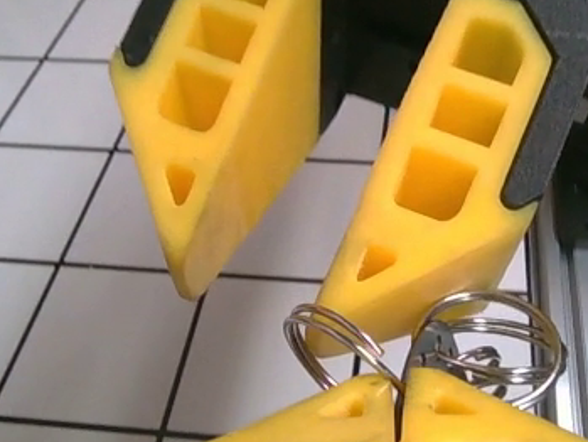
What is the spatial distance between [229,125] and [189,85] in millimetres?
12

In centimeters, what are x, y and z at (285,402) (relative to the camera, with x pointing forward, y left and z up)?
(37.7, 0.3, -9.8)

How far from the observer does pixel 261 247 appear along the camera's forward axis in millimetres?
441

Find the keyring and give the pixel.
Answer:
(494,343)

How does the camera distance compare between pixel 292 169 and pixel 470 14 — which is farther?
pixel 292 169

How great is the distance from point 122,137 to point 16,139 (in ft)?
0.270

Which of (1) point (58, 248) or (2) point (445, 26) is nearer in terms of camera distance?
(2) point (445, 26)

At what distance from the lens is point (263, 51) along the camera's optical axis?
0.359ft

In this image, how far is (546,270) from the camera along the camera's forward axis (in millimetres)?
401

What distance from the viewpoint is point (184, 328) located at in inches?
16.28

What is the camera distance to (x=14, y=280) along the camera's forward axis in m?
0.451

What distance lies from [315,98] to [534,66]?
0.179 feet

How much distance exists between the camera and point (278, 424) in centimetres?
7.8

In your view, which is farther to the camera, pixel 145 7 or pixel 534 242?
pixel 534 242

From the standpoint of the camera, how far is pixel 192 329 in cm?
41.3

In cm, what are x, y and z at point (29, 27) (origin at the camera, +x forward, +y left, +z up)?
(62.3, 23.8, 17.6)

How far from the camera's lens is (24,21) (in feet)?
2.064

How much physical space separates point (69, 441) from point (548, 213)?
1.026 ft
